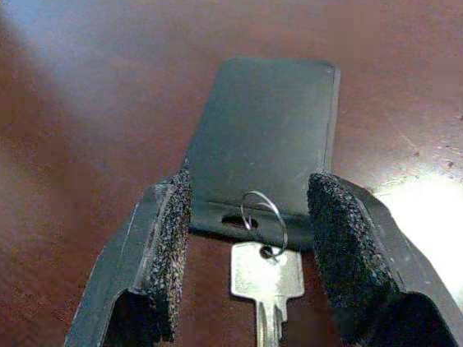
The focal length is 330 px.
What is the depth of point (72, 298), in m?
0.126
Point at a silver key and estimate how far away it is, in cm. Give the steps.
Position in the image: (266, 282)
Opposite edges: (232, 294), (303, 294)
Span in the image = 303 - 232 = 71 px
True span: about 2.3 cm
Distance = focal length * true span / span in the image = 330 * 2.3 / 71 = 10.7 cm
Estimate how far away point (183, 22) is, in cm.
23.1
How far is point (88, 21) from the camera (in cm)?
25.6
